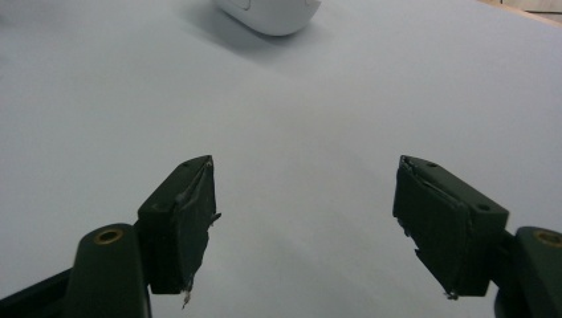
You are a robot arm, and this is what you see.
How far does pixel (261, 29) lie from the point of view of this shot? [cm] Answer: approx. 25.4 cm
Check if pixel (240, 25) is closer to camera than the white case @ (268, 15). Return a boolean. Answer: false
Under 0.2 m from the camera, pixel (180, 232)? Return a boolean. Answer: true
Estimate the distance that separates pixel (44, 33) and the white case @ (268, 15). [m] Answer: approx. 0.218 m
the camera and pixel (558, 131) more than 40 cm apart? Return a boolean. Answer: false
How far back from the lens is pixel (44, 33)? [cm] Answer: approx. 27.2 cm
